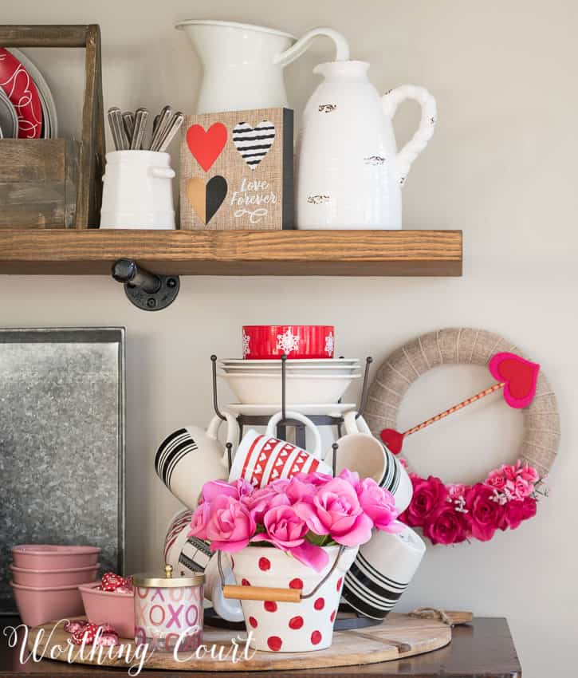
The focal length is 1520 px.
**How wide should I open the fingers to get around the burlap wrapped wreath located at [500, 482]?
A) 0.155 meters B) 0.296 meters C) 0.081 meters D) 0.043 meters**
B) 0.296 meters

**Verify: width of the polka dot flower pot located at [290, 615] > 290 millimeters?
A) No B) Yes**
A) No

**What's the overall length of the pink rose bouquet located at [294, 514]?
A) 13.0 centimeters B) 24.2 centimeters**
B) 24.2 centimeters

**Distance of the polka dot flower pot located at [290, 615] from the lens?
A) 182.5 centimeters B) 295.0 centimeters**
A) 182.5 centimeters

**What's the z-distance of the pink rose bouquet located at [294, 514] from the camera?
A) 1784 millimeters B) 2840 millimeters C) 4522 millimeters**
A) 1784 millimeters

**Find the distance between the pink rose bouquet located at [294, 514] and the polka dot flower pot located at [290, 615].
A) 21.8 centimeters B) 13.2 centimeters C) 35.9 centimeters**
B) 13.2 centimeters

